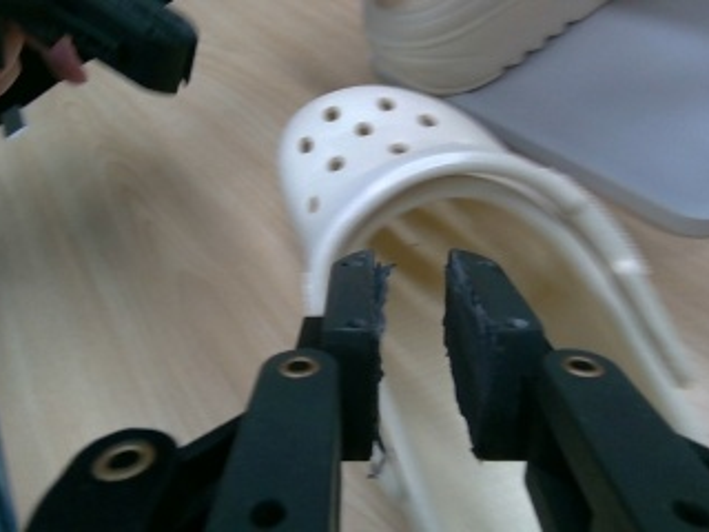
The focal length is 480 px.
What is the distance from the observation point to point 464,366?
3.49 inches

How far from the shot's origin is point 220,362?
24.2 centimetres

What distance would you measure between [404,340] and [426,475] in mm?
57

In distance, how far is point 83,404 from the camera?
25.7 centimetres

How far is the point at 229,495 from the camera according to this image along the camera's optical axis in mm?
50

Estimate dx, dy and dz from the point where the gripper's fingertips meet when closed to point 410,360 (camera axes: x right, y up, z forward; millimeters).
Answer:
(11, -35, 97)

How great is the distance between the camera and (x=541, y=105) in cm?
24.9

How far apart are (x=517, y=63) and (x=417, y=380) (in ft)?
0.610

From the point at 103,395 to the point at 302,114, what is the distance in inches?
7.00

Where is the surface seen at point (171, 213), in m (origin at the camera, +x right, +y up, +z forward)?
(-0.117, 0.034, 0.314)

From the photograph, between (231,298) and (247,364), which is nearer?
(247,364)

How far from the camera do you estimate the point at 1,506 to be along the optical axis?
0.807ft

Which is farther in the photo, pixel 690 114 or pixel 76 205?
pixel 76 205

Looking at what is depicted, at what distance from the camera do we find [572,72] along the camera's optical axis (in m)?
0.254

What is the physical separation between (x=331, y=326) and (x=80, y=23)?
163 mm

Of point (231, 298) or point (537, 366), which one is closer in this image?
point (537, 366)

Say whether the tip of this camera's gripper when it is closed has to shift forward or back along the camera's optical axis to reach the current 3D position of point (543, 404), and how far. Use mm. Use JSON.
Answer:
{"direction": "back", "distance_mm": 43}

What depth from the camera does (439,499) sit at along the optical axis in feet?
0.581

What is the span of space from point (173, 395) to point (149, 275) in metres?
0.084

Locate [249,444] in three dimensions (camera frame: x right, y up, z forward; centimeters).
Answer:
(-1.2, -2.1, 5.7)

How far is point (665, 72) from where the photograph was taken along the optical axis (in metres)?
0.233

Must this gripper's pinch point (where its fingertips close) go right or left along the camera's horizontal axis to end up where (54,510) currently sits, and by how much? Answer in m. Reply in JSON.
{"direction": "left", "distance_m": 0.044}

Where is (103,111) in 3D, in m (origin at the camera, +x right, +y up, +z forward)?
(-0.213, 0.131, 0.415)

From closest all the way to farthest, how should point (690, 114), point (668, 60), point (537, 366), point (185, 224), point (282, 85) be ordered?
1. point (537, 366)
2. point (690, 114)
3. point (668, 60)
4. point (185, 224)
5. point (282, 85)

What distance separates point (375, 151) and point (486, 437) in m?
0.135

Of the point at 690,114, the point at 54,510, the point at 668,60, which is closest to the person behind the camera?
the point at 54,510

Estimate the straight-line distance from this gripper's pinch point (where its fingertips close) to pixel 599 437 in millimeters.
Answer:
60
